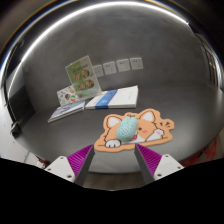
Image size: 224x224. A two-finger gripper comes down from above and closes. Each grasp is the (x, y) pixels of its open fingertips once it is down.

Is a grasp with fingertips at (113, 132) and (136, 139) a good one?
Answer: Yes

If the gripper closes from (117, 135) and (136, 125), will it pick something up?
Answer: No

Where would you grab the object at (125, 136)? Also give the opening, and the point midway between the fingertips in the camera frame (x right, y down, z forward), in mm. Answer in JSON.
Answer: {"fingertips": [[113, 133], [138, 137]], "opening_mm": 89, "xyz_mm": [43, 77, 274]}

